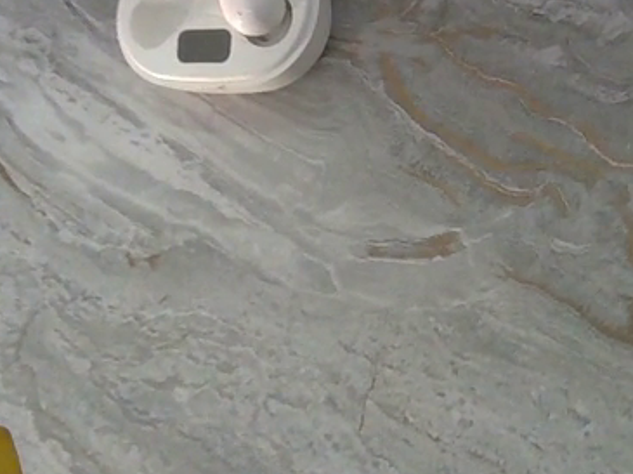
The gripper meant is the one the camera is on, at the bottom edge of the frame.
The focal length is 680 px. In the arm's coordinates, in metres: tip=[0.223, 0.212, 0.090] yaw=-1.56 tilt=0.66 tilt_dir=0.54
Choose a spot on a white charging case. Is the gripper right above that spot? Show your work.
White charging case: at (215, 61)
Going straight down, the gripper lands at: (466, 378)
Gap right in the image ≈ -0.055 m
Gap up in the image ≈ 0.079 m
Image right, in the arm's axes = (cos(yaw), sin(yaw)) = (cos(-1.56), sin(-1.56)) = (0.011, -1.000)
Image up, in the arm's axes = (-sin(yaw), cos(yaw)) = (1.000, 0.011)
Move = gap right × image right + gap up × image up = -0.055 × (0.011, -1.000) + 0.079 × (1.000, 0.011) = (0.078, 0.056) m
Target = tip + move = (0.223, 0.212) + (0.078, 0.056) = (0.301, 0.268) m
Distance to move = √(0.078² + 0.056²) = 0.096 m
Lined up (within 0.02 m)? 0.096 ≥ 0.02, so no
